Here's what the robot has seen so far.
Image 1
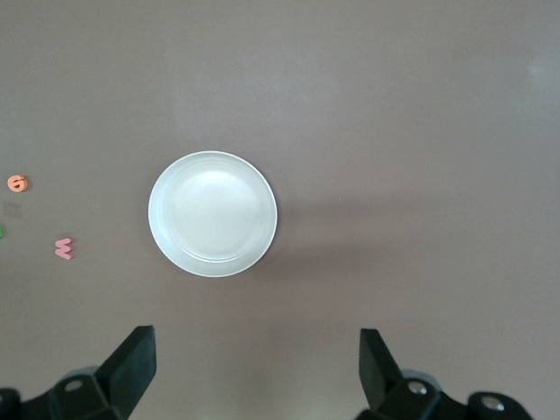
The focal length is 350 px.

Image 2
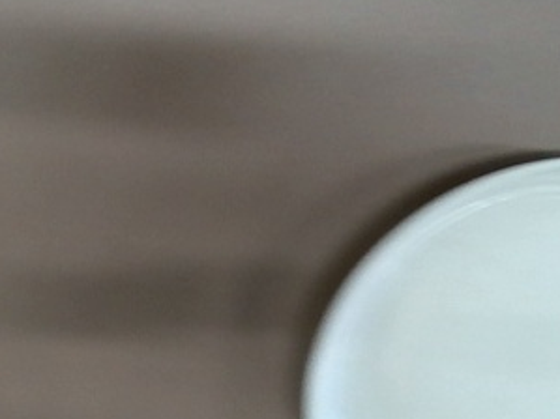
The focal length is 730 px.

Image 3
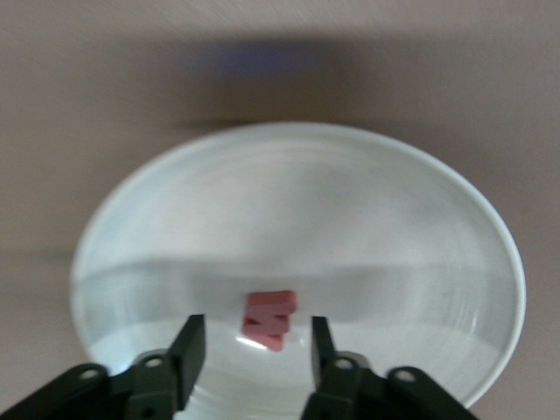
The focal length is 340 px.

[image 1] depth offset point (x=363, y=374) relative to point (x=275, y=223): -16 in.
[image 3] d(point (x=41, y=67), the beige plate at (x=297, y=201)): 4 in.
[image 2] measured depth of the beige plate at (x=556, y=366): 12 in.
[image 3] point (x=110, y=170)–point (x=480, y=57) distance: 6 in.
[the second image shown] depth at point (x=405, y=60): 11 in.
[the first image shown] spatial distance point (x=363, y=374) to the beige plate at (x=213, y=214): 17 in.
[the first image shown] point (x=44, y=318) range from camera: 23 in.
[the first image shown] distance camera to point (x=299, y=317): 23 in.
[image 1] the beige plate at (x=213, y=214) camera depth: 22 in.
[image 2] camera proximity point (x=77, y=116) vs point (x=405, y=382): Point (x=77, y=116).
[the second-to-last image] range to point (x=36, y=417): 12 in.
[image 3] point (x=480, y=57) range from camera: 5 in.
